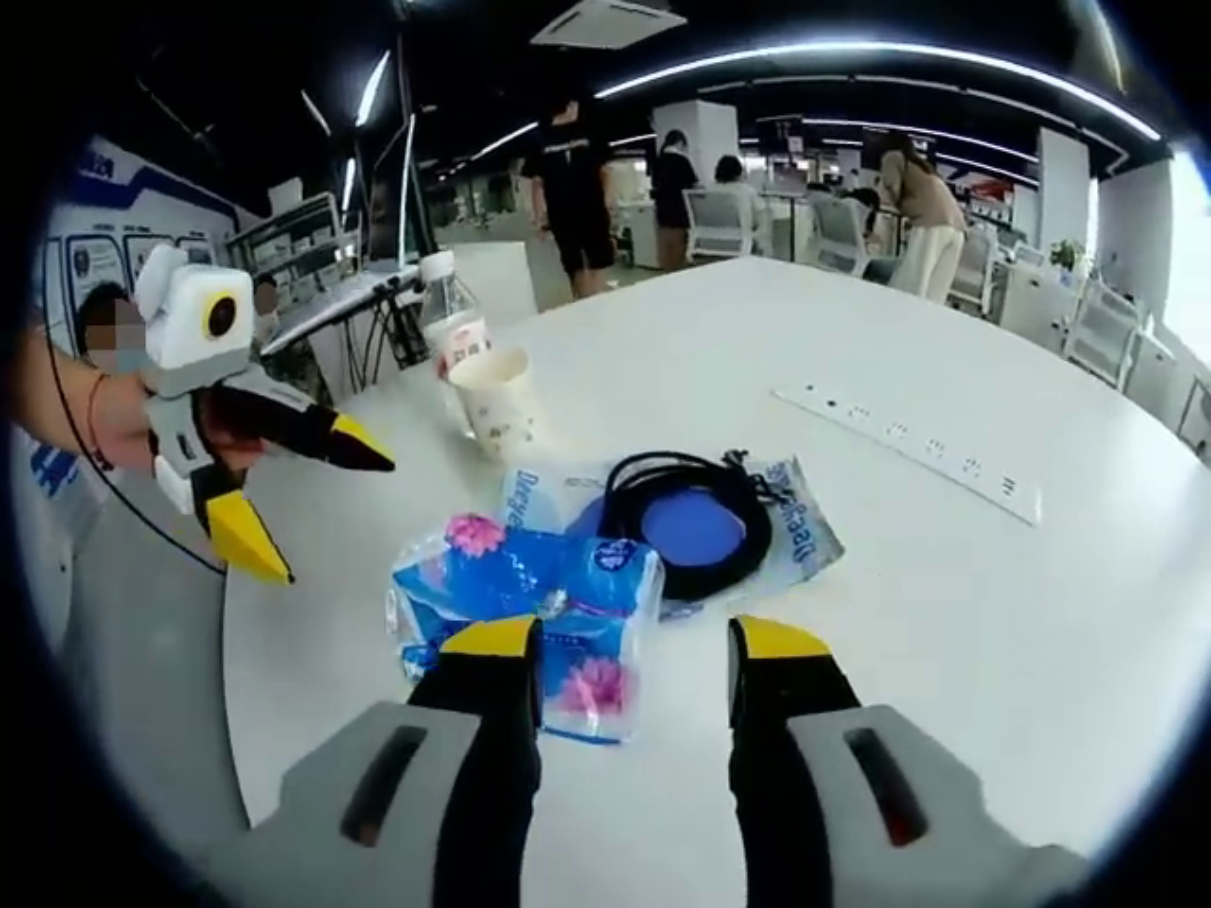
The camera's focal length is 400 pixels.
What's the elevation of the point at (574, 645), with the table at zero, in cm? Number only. 4.1
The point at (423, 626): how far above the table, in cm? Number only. 2.7
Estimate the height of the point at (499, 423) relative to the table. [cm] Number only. 4.5
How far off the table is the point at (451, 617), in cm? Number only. 3.5
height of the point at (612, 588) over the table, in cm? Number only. 3.7
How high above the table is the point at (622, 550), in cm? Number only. 3.9
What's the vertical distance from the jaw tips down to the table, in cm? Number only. 7.9
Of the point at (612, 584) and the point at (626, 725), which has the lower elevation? point at (626, 725)
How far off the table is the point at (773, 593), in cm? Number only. 0.0
